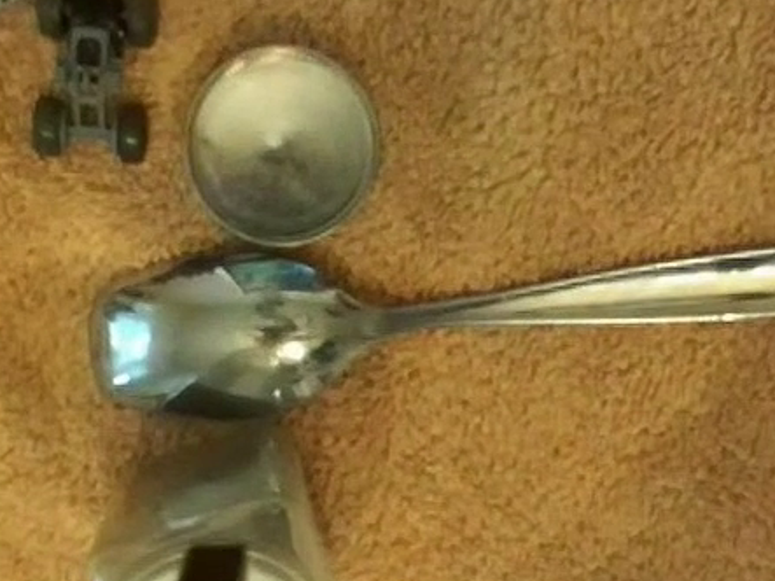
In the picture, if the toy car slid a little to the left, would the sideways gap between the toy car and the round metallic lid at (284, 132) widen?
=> Yes.
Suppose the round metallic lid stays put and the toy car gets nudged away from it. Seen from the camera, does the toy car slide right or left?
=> Left.
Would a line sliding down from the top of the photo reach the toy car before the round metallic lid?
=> Yes.
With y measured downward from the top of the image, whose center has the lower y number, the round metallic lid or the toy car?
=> The toy car.
